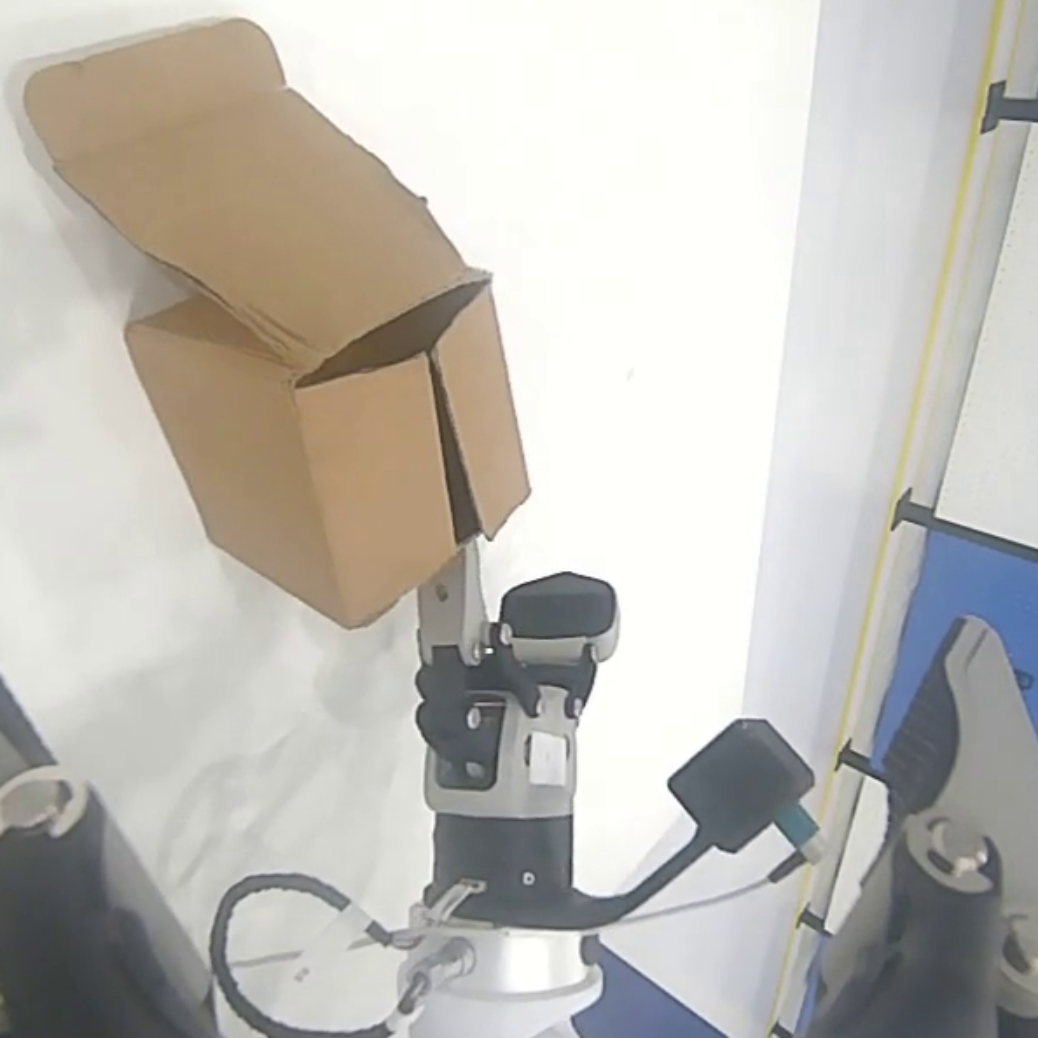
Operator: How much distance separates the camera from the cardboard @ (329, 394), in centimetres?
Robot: 21.1
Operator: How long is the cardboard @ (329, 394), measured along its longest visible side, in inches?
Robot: 6.5
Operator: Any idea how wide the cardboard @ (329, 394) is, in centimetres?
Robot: 9.9
